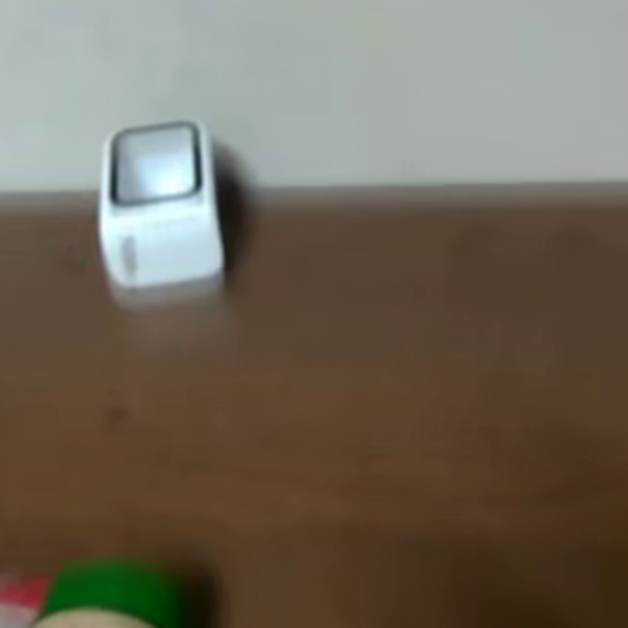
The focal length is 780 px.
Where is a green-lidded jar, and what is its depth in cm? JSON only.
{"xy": [111, 624], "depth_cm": 31.6}
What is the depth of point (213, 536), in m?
0.420
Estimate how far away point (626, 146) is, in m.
0.654
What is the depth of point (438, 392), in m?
0.494
